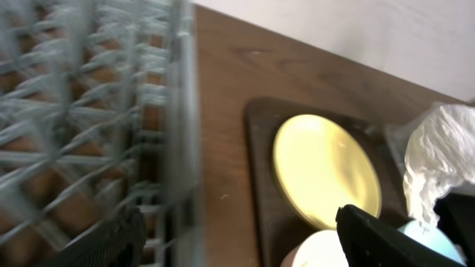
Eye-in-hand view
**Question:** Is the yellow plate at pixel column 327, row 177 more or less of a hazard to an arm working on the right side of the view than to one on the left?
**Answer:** more

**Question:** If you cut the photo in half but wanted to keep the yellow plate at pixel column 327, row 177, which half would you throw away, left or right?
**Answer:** left

